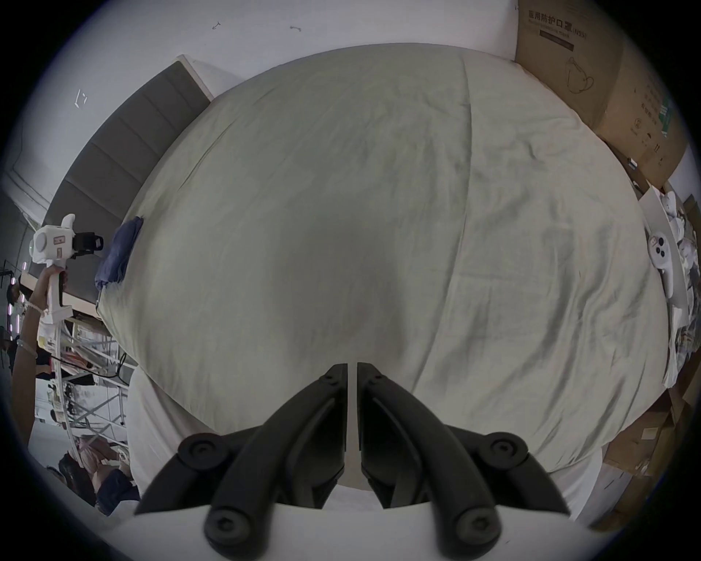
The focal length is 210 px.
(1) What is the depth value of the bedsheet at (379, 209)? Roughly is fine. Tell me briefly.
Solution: Roughly 7 inches from the viewpoint.
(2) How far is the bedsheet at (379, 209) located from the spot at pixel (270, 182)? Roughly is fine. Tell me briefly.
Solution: Straight line: 6 inches.
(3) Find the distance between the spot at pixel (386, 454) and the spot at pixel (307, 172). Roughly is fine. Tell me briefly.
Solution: About 10 inches apart.
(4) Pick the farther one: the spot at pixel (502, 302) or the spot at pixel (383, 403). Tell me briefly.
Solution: The spot at pixel (502, 302), I'd say.
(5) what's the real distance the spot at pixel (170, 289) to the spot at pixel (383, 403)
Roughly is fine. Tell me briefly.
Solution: My estimate is 12 inches.
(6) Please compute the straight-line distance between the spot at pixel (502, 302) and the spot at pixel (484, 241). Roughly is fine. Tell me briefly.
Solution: Looks like 2 inches.
